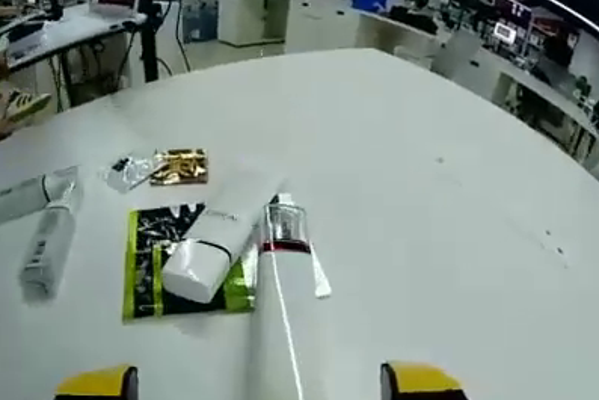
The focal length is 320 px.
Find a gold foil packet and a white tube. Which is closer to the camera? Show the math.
Gold foil packet: at (187, 165), depth: about 35.4 cm
White tube: at (287, 335), depth: about 17.3 cm
Compare the depths: 17.3 < 35.4
Answer: white tube
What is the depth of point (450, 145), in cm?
45.2
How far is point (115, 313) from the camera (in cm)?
22.0
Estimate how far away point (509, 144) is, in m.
0.507
